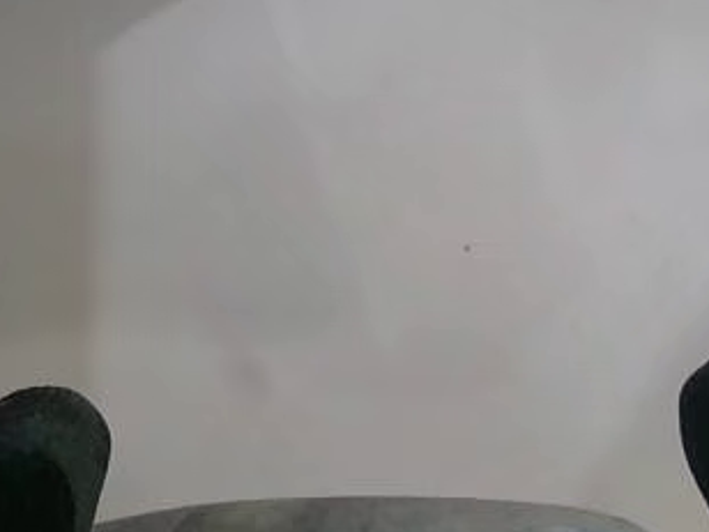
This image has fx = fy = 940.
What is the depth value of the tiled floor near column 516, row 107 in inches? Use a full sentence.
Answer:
The depth of the tiled floor near column 516, row 107 is 13.7 in.
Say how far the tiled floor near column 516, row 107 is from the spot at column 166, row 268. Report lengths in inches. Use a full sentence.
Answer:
The estimated distance from the spot at column 166, row 268 to the tiled floor near column 516, row 107 is 6.8 in.
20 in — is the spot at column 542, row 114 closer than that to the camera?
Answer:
Yes.
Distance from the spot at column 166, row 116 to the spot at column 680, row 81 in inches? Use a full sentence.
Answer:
The estimated distance from the spot at column 166, row 116 to the spot at column 680, row 81 is 7.5 in.
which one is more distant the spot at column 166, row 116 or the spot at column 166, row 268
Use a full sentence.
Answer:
Checking the spot at column 166, row 116 against the spot at column 166, row 268, the farther from the camera turns out to be the spot at column 166, row 268.
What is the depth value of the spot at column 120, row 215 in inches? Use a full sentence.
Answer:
The spot at column 120, row 215 is at a depth of 15.9 in.
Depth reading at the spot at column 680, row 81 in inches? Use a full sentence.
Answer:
The spot at column 680, row 81 sits 13.1 in from the camera.
